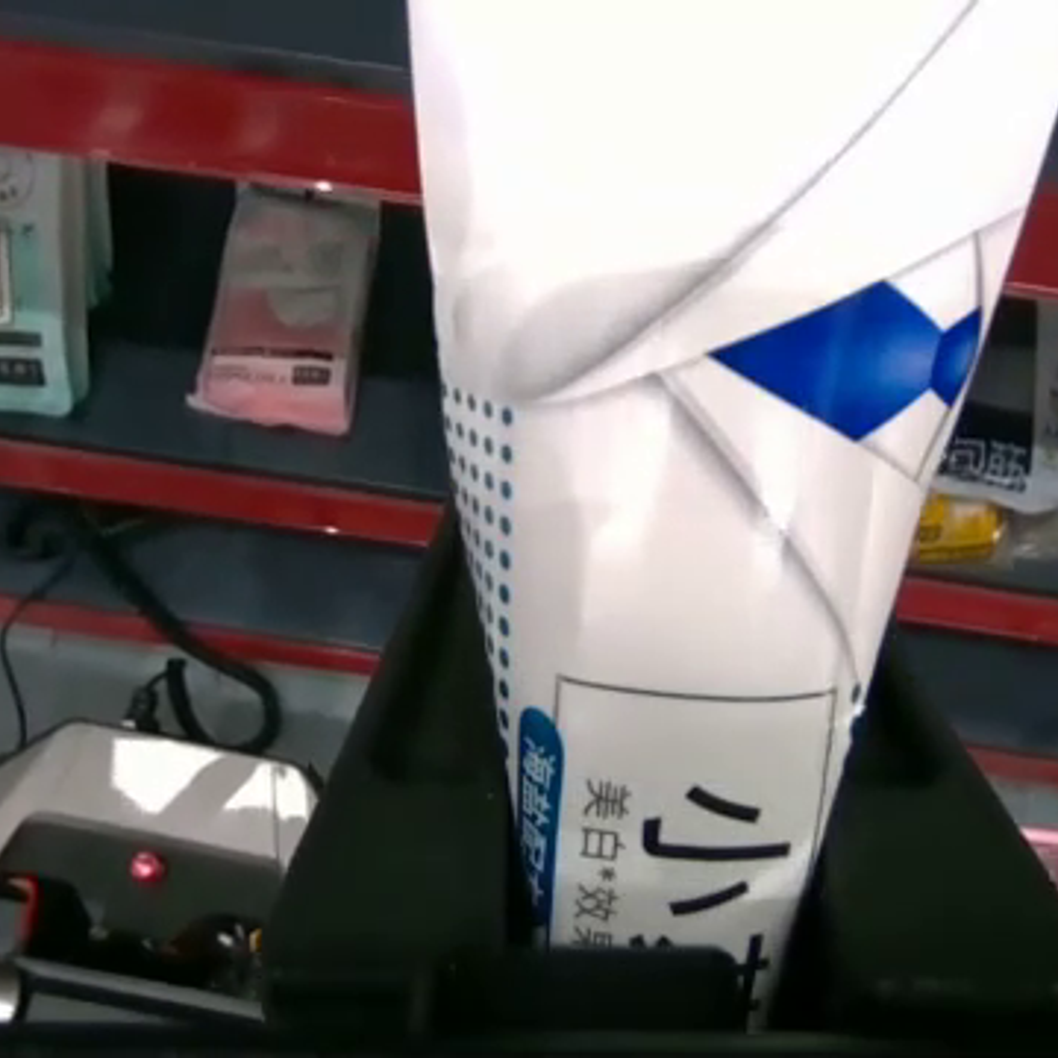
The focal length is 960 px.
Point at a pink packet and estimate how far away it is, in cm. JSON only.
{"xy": [286, 310], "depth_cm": 74.0}
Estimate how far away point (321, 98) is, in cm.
31.9
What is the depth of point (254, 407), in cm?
73.1
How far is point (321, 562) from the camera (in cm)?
116.0
